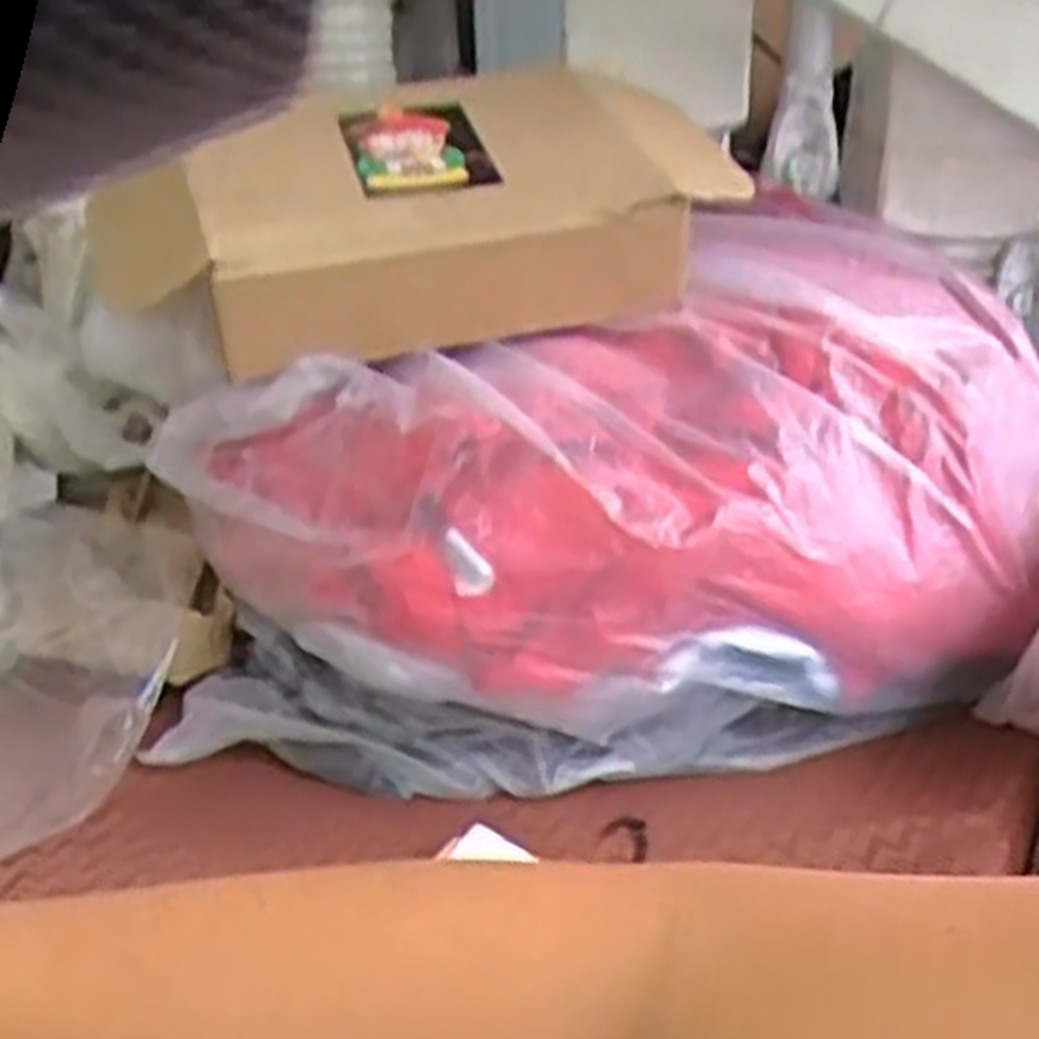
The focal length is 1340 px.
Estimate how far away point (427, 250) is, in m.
0.758
